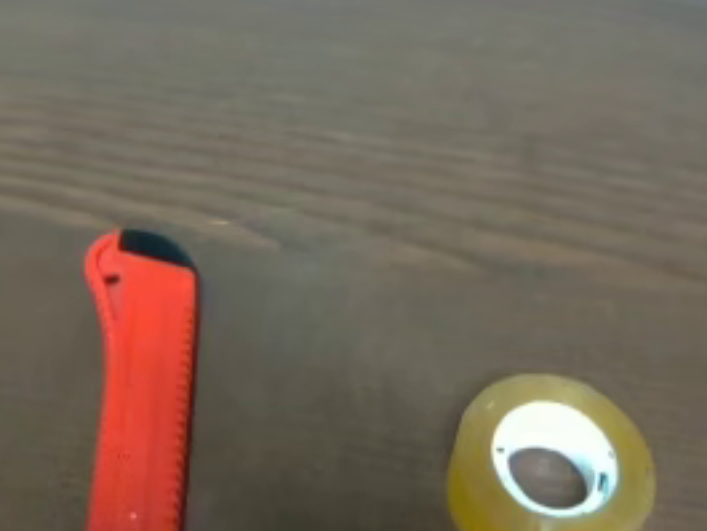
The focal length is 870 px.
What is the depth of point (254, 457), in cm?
25.4
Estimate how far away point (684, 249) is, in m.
0.33
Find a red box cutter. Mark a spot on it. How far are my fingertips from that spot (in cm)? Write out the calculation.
Where the fingertips would meet: pixel (302, 489), depth ≈ 9.5 cm
Red box cutter: pixel (140, 273), depth ≈ 28.2 cm
Forward = object depth − fingertip depth = 28.2 − 9.5 = 18.7 cm
Right of the fingertips ≈ -5.5 cm
Down from the fingertips ≈ -0.4 cm
Total distance = √(forward² + right² + down²) = √(18.7² + (-5.5)² + (-0.4)²) = 19.5 cm
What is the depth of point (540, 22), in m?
0.44
